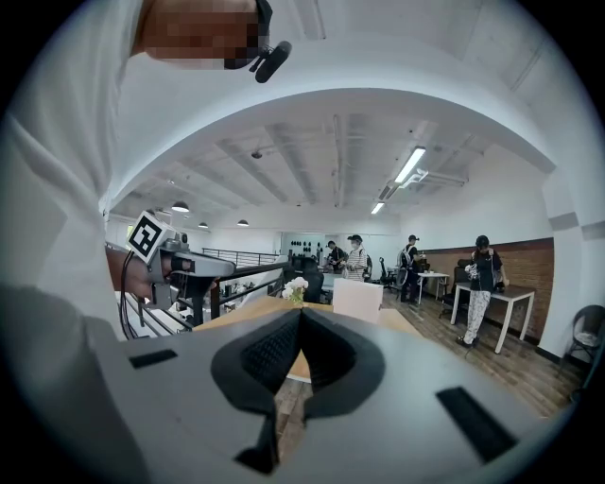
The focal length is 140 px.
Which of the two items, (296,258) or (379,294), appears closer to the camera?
(379,294)

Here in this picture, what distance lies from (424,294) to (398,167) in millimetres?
3816

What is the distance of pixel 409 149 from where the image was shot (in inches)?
88.40

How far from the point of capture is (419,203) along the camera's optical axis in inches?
155.96

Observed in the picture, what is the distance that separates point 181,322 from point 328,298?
1.57 metres

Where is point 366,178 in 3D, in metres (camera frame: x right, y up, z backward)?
(1.896, 1.808, -3.823)

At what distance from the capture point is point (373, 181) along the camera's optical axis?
3.90m

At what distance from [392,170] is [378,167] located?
39.7cm

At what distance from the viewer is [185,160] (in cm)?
311.2

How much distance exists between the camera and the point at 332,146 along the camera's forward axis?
2838 millimetres

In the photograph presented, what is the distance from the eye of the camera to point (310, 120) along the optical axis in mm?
2182

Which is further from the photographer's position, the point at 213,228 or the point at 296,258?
the point at 213,228

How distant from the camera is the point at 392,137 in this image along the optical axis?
6.890 ft

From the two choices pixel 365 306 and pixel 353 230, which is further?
pixel 353 230

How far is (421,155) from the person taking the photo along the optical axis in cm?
172.0

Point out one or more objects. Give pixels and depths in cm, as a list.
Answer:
- box (356, 300): 58.2 cm

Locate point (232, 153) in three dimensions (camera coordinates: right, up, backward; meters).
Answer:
(-1.773, 2.171, -3.082)

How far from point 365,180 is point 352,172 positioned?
0.57m
